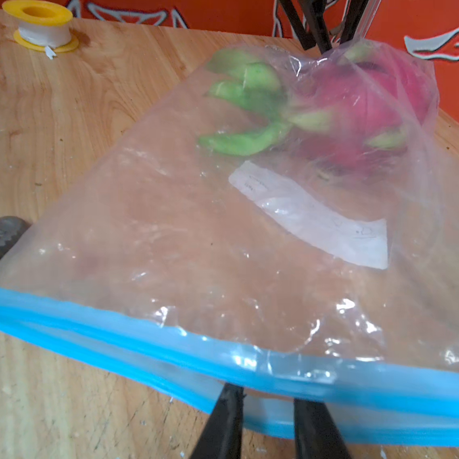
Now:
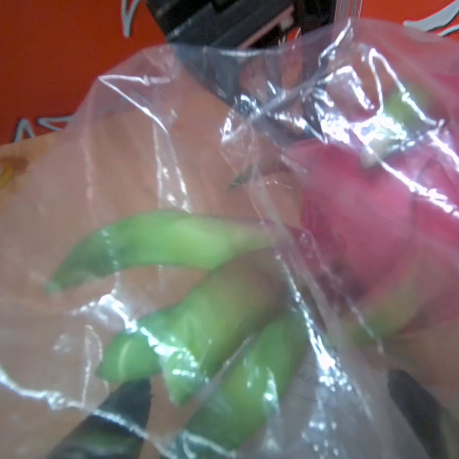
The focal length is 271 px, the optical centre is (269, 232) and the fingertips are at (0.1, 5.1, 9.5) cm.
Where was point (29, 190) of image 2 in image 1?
[98, 63]
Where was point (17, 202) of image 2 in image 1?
[90, 68]
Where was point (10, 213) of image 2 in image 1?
[86, 75]
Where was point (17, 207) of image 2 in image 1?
[92, 72]
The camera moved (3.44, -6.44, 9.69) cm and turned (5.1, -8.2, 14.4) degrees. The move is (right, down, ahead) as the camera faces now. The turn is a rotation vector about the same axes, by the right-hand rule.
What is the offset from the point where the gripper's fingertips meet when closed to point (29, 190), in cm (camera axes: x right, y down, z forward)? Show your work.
Same point in image 1: (98, 63)
Lens distortion: small
With the camera's turn undone = (98, 63) rotated by (-5.1, 8.2, -14.4) degrees = (125, 143)
Disparity in x = 125 - 29 = 96 px
Pixels from centre = 125 - 269 = -144 px
Depth = (focal length * move right - pixels from centre * move ahead) / disparity = (271 * 3.44 - (-144) * 9.69) / 96 = (932.24 - (-1395.36)) / 96 = 2327.6 / 96 = 24.2 cm
Right of the camera ~ -21.5 cm
Down from the camera ~ -3.5 cm
From the fingertips = (right, down, depth) - fingertips = (-21.5, -3.5, 24.2) - (0.1, 5.1, 9.5) = (-21.6, -8.6, 14.7) cm
Between the fingers? no
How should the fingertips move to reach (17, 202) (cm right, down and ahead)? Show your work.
Same point in image 1: (90, 68)
Lens distortion: small
With the camera's turn undone = (90, 68) rotated by (-5.1, 8.2, -14.4) degrees = (119, 149)
Disparity in x = 119 - 17 = 102 px
Pixels from centre = 119 - 269 = -150 px
Depth = (focal length * move right - pixels from centre * move ahead) / disparity = (271 * 3.44 - (-150) * 9.69) / 102 = (932.24 - (-1453.5)) / 102 = 2385.74 / 102 = 23.4 cm
Right of the camera ~ -21.8 cm
Down from the camera ~ -2.3 cm
From the fingertips = (right, down, depth) - fingertips = (-21.8, -2.3, 23.4) - (0.1, 5.1, 9.5) = (-21.9, -7.4, 13.9) cm
Between the fingers? no
